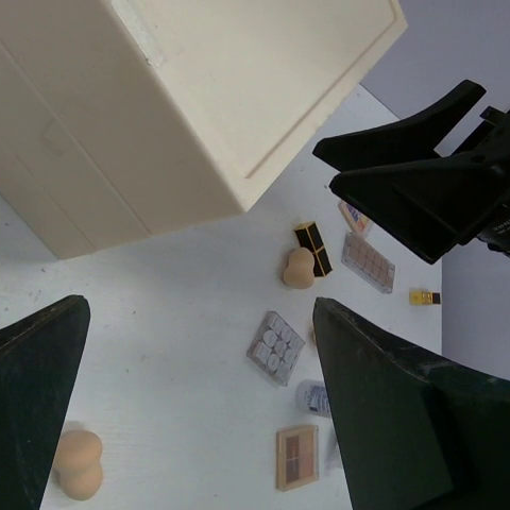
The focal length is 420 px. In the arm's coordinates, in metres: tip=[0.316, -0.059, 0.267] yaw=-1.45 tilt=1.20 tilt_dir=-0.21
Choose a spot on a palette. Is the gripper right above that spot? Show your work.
Palette: at (299, 441)
Going straight down, the gripper lands at: (10, 324)
Gap right in the picture ≈ 0.348 m
Gap up in the picture ≈ -0.136 m
Picture right, in the arm's axes = (cos(yaw), sin(yaw)) = (cos(-1.45), sin(-1.45)) = (0.121, -0.993)
Picture up, in the arm's axes = (-sin(yaw), cos(yaw)) = (0.993, 0.121)
Move = gap right × picture right + gap up × picture up = 0.348 × (0.121, -0.993) + (-0.136) × (0.993, 0.121) = (-0.093, -0.362) m
Goal = tip + move = (0.316, -0.059) + (-0.093, -0.362) = (0.223, -0.421) m
Length of the move = √((-0.093)² + (-0.362)²) = 0.374 m
Lined up (within 0.02 m)? 0.374 ≥ 0.02, so no
